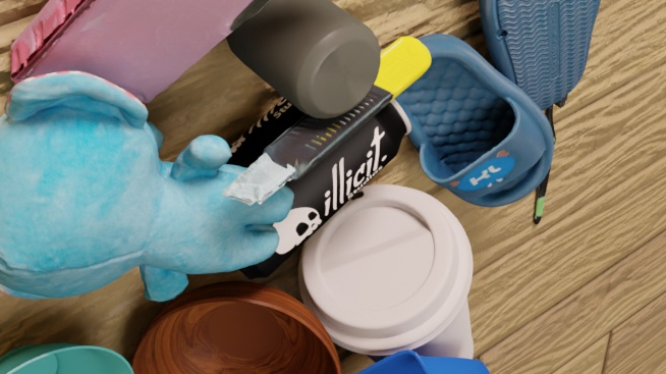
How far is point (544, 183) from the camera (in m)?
0.87
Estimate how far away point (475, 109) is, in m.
0.69
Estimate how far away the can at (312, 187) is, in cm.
62.1
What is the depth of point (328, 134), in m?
0.54
